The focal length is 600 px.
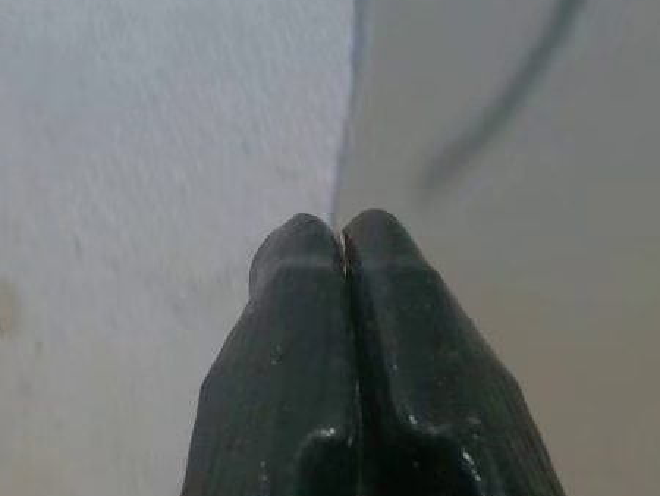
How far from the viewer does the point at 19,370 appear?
8.60 inches

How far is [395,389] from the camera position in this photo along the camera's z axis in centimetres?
6.3

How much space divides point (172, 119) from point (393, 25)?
0.07 m

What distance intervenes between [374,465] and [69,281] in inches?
6.11

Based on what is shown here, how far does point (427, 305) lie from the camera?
0.07 m

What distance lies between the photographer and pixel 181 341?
0.17 m

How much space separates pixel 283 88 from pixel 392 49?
29mm

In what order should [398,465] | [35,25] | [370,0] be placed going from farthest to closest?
[35,25], [370,0], [398,465]

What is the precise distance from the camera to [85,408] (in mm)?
204

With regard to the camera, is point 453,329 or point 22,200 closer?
point 453,329

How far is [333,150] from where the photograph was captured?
13.3cm

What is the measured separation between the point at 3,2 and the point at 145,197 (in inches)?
3.00

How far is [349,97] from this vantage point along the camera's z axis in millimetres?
127

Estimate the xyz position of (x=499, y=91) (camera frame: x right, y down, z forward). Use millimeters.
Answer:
(31, -28, 109)

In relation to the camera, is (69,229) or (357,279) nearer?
(357,279)

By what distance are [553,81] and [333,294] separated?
0.200ft

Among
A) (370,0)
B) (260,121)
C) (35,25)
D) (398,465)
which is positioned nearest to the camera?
(398,465)

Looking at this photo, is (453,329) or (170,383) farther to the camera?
(170,383)

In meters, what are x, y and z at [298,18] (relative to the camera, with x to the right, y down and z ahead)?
(-0.007, -0.050, 0.128)

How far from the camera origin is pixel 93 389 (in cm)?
19.9

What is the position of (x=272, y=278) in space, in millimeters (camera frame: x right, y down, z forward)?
(-7, 4, 75)

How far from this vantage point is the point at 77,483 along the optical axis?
218 mm

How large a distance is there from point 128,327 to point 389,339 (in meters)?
0.14
